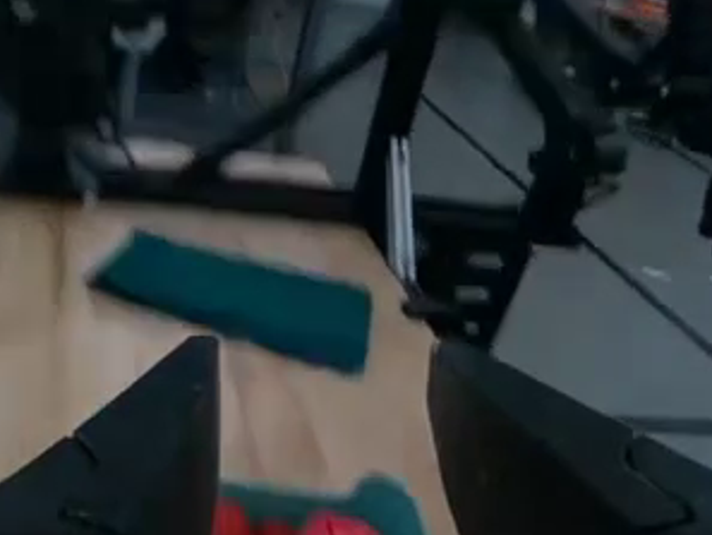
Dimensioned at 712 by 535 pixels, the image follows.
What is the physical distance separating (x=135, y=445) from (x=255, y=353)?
0.553 metres

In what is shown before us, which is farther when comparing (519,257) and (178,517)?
(519,257)

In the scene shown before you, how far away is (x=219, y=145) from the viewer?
0.836m

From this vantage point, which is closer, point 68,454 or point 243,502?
point 68,454

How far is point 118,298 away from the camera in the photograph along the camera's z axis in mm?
634

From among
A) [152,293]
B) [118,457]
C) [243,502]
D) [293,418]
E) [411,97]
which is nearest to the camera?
[118,457]

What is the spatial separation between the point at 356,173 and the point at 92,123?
33.1cm

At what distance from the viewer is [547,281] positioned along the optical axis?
123.05 inches

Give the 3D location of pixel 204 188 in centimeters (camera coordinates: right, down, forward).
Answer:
(-16.9, -8.7, 84.2)

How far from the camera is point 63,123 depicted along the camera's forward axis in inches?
29.69

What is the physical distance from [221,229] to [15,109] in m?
0.239

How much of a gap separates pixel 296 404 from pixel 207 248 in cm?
21.9

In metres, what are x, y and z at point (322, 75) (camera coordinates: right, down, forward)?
(-0.038, -0.201, 0.811)

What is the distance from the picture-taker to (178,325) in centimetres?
62.2

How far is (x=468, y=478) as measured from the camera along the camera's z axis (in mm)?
96

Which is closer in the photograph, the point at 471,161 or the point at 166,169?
the point at 166,169

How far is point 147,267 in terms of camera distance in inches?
26.23

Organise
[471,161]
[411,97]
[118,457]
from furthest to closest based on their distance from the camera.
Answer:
[471,161] → [411,97] → [118,457]

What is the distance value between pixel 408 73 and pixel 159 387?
0.758 metres

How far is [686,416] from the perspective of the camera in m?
2.478

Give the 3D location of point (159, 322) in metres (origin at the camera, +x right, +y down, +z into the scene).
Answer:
(-0.161, 0.045, 0.618)

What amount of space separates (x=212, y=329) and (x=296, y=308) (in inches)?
3.13

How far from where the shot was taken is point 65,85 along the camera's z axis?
72.4 cm
